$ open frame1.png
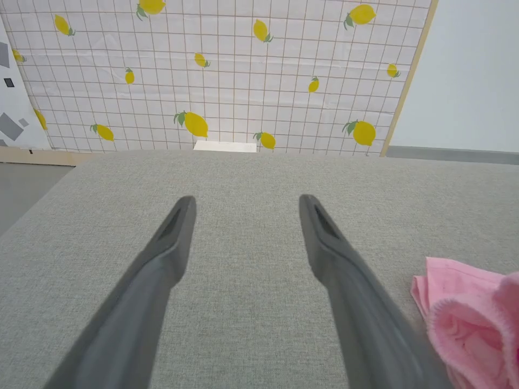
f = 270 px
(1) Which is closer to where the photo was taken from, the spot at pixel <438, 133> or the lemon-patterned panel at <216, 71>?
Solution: the lemon-patterned panel at <216, 71>
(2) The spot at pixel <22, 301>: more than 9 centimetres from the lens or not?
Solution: yes
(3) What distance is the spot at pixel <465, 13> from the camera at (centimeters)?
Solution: approx. 87 centimetres
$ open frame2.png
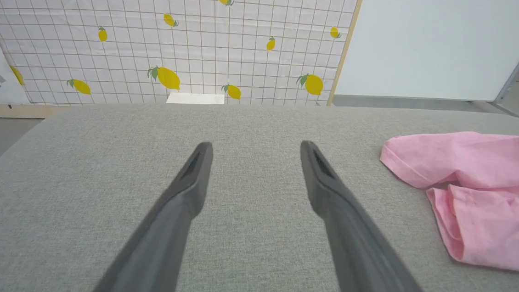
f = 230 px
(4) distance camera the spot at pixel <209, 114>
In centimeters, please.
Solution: approx. 38 centimetres
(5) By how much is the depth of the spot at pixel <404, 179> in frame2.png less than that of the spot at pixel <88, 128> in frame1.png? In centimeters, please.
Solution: 59 centimetres
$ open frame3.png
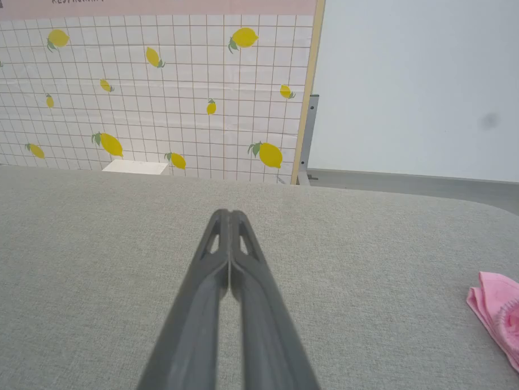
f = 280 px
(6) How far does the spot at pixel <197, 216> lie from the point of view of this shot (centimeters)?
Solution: approx. 36 centimetres
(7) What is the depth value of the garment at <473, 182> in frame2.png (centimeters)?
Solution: approx. 25 centimetres
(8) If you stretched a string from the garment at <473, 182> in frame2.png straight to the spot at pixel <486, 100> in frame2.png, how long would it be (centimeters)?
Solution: approx. 152 centimetres
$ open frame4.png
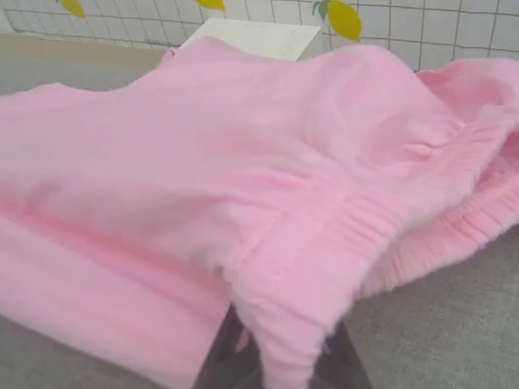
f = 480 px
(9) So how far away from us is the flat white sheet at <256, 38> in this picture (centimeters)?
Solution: approx. 77 centimetres
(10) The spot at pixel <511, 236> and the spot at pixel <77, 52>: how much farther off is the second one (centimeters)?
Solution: approx. 89 centimetres
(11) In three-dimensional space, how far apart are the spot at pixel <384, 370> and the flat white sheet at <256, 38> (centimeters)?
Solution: approx. 69 centimetres
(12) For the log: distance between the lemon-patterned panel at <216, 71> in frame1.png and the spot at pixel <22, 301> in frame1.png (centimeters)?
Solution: approx. 74 centimetres
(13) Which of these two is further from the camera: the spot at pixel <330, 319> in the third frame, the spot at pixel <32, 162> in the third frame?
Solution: the spot at pixel <32, 162> in the third frame
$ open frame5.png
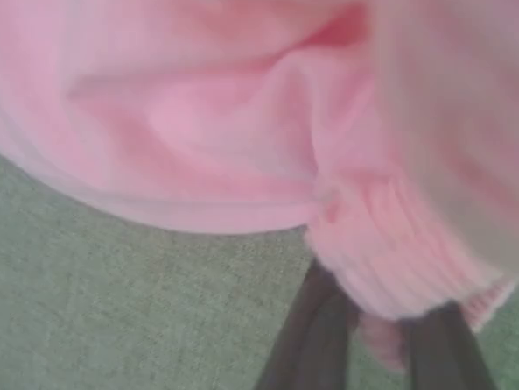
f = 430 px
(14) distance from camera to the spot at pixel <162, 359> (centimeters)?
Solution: approx. 13 centimetres
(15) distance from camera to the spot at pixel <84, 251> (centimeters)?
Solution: approx. 14 centimetres
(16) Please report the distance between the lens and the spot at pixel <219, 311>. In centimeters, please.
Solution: approx. 12 centimetres
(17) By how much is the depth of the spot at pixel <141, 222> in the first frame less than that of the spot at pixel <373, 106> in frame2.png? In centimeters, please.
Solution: 91 centimetres
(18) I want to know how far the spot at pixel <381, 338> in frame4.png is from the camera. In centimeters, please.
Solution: approx. 15 centimetres
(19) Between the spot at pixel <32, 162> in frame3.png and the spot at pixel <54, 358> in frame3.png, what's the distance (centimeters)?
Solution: approx. 110 centimetres
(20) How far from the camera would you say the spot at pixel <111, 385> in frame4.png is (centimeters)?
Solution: approx. 16 centimetres
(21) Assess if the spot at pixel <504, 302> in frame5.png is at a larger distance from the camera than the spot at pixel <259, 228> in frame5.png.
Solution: no
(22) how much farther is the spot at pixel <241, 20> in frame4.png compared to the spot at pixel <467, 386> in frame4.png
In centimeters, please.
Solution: approx. 67 centimetres
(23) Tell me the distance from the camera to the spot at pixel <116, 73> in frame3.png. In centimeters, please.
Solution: approx. 80 centimetres
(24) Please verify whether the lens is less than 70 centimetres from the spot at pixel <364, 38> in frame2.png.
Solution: no
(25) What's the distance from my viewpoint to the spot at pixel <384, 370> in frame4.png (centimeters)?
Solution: approx. 15 centimetres
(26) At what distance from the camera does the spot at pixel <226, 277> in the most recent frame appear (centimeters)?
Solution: approx. 12 centimetres
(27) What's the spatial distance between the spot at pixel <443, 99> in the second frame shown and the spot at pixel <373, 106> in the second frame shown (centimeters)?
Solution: approx. 45 centimetres
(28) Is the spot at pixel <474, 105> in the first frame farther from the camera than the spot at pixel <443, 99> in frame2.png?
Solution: no
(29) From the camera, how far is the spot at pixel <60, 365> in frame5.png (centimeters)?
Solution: approx. 15 centimetres
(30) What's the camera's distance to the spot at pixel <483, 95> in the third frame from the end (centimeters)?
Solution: approx. 98 centimetres
